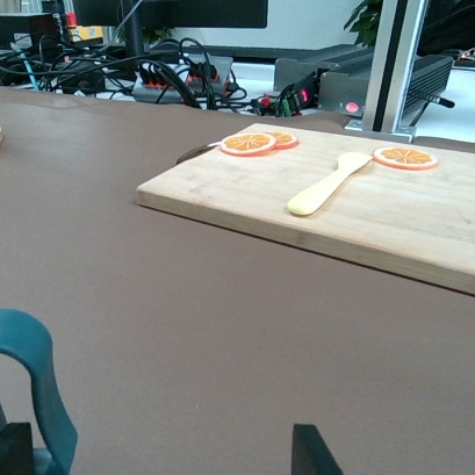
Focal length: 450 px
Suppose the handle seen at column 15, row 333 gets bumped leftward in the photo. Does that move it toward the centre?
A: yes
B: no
B
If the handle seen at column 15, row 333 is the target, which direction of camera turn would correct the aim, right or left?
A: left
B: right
A
